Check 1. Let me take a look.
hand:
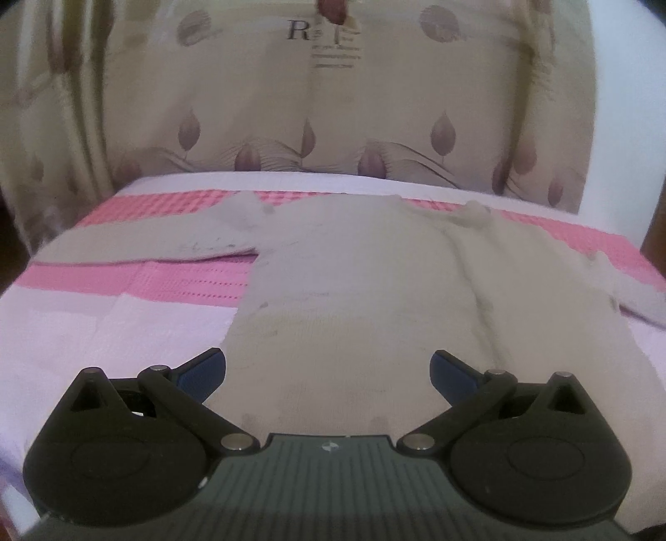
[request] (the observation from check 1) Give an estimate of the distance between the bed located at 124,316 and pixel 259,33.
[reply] 0.512 meters
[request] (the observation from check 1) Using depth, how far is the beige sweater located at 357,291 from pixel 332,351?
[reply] 0.073 meters
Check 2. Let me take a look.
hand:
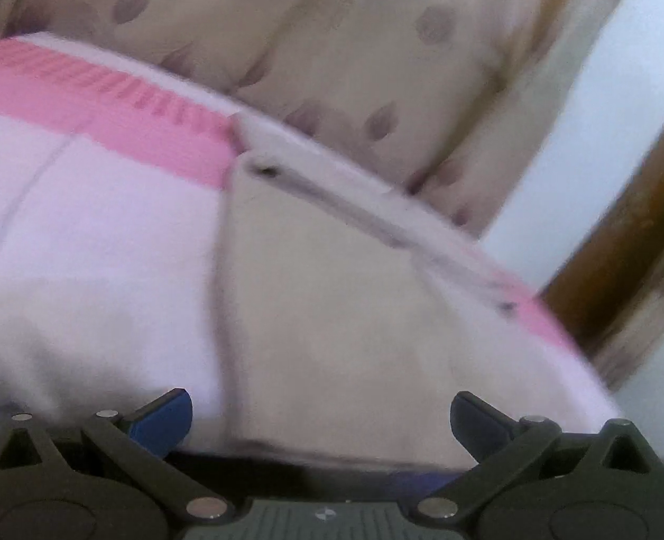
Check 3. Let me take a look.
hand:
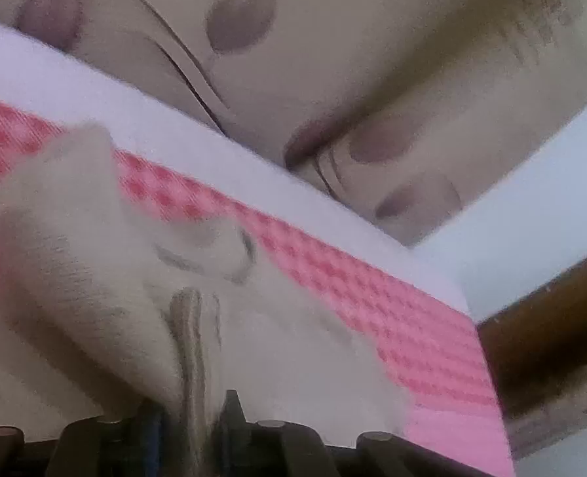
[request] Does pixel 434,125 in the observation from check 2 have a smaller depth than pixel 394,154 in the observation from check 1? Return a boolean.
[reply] false
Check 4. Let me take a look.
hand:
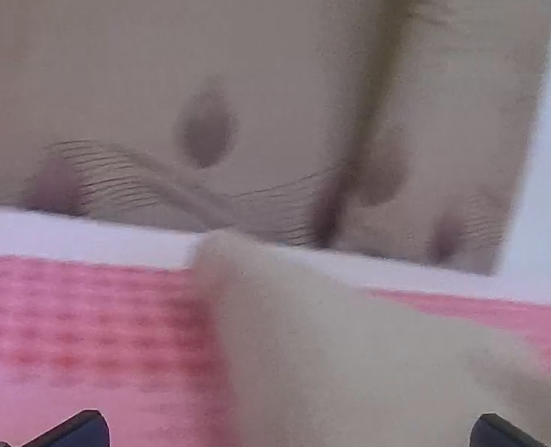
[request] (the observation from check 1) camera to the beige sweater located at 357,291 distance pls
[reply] 0.278 meters
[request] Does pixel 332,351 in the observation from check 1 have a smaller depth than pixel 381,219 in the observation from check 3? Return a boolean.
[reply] true
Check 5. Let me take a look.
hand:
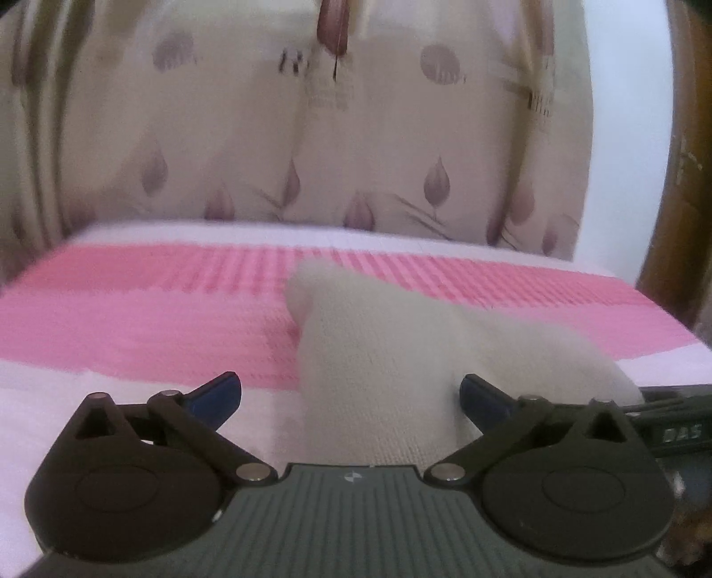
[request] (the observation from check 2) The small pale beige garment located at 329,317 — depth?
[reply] 0.252 meters
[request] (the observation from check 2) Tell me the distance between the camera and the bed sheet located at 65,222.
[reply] 0.179 meters
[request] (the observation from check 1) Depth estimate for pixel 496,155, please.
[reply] 0.532 meters
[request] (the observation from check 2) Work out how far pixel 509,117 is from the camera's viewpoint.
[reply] 0.729 meters
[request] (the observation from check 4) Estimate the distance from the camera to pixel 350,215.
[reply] 0.584 meters
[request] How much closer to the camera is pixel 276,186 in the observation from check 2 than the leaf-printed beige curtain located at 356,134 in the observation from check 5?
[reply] 0.131 meters
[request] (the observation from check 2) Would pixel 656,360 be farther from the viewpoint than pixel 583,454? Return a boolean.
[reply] true
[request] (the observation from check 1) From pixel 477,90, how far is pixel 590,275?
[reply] 0.384 meters
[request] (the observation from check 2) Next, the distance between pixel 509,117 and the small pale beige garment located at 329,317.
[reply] 0.700 meters
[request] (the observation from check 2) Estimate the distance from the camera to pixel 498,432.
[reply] 0.102 meters
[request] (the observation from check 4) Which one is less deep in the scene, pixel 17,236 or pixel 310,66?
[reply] pixel 17,236
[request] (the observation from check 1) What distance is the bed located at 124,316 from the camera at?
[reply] 0.241 meters
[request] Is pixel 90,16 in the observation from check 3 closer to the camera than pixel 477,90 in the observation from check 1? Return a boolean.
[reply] true
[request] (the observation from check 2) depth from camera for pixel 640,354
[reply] 1.212 meters
